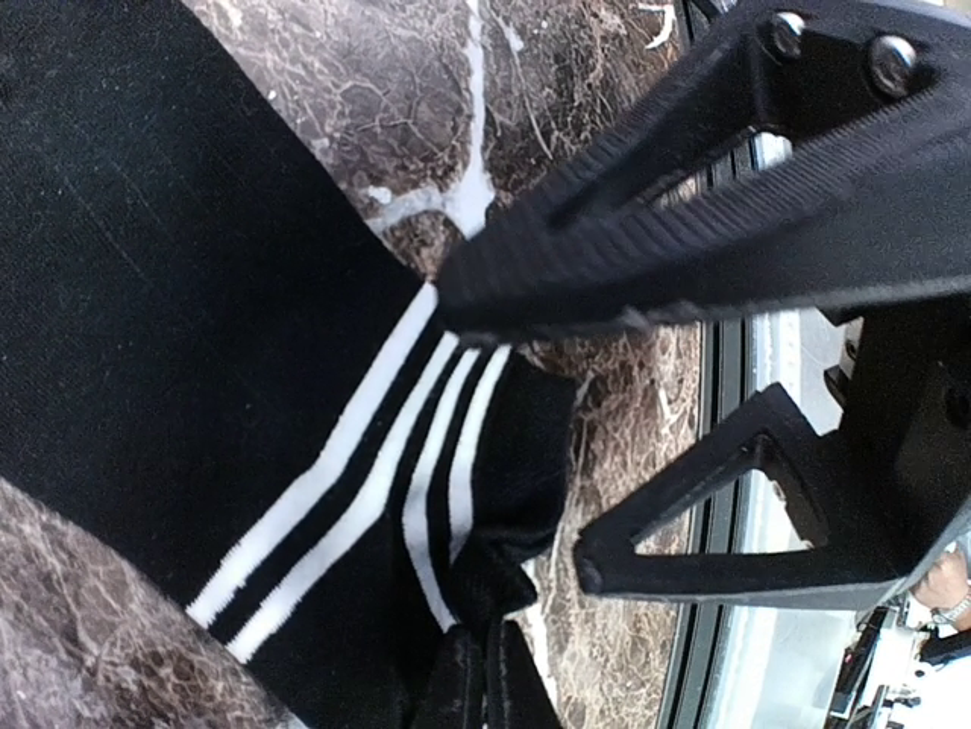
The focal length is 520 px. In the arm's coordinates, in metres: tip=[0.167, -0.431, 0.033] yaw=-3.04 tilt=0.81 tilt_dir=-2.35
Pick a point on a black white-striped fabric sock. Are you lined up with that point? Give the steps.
Black white-striped fabric sock: at (240, 395)
Going straight down, the gripper lands at: (433, 612)
Offset right in the picture ≈ -0.038 m
Offset up in the picture ≈ 0.047 m
Picture right, in the arm's axes = (cos(yaw), sin(yaw)) = (cos(-3.04), sin(-3.04)) = (-0.995, -0.101)
Picture up, in the arm's axes = (-sin(yaw), cos(yaw)) = (0.101, -0.995)
Move = offset right · picture right + offset up · picture up = -0.038 · (-0.995, -0.101) + 0.047 · (0.101, -0.995) = (0.043, -0.043) m
Target = tip + move = (0.167, -0.431) + (0.043, -0.043) = (0.210, -0.474) m
Length of the move = √(0.043² + (-0.043)²) = 0.061 m
Lined up (within 0.02 m)? 0.061 ≥ 0.02, so no
